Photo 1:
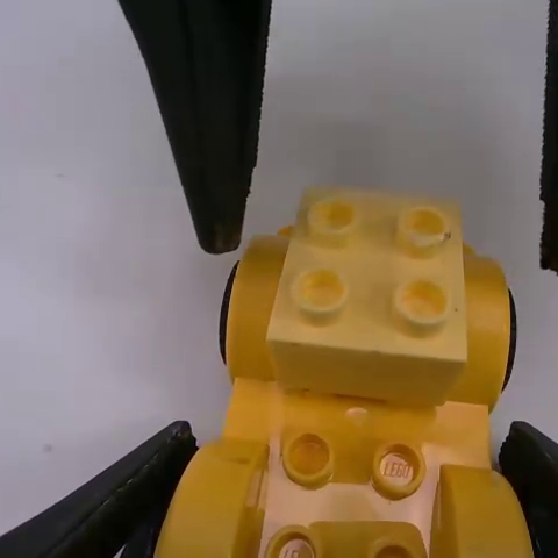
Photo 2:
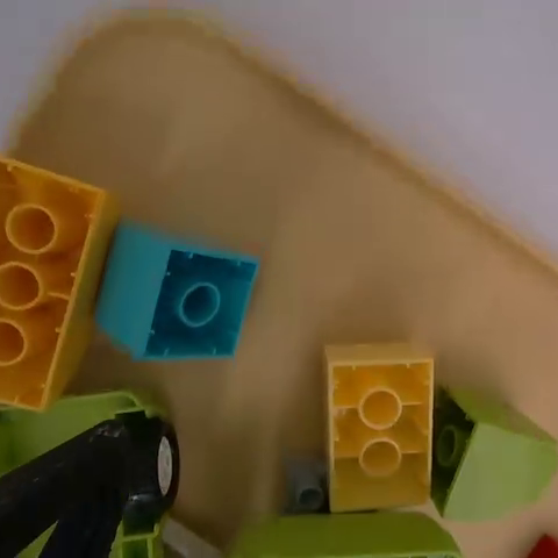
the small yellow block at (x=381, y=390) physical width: 3.2 cm
